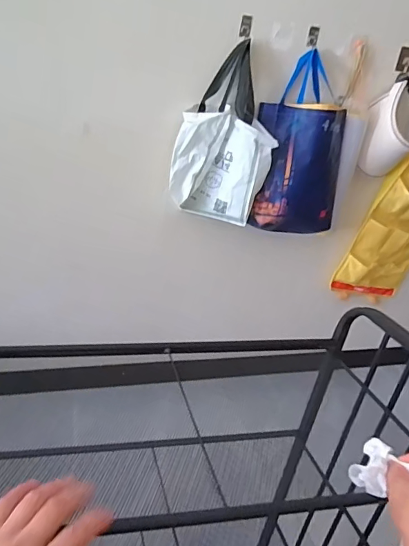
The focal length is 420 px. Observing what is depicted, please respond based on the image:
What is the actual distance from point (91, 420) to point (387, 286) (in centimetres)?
122.9

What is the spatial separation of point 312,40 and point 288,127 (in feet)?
0.815

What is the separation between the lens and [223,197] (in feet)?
4.033

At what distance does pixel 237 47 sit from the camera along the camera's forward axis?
1.141m

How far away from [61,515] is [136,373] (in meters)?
1.190

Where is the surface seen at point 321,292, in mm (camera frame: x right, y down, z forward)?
(399, 70, 1589)

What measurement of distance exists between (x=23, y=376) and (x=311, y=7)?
137.6cm

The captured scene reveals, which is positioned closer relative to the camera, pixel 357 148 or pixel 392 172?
pixel 357 148

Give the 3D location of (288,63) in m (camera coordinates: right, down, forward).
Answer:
(0.219, -0.582, 1.226)

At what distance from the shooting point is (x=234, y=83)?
115.4 cm

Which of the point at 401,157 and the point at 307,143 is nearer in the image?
the point at 307,143

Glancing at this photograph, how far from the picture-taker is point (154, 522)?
372 mm

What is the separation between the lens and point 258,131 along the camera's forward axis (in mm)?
1138

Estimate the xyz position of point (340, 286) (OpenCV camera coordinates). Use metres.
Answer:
(0.476, 0.051, 1.636)

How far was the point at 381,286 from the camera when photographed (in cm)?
173.9

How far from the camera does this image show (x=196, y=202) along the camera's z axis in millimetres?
1249

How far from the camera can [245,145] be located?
1.142 meters

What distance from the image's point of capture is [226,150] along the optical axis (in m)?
1.192

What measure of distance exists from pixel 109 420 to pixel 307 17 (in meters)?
1.387

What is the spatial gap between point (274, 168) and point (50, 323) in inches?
54.90
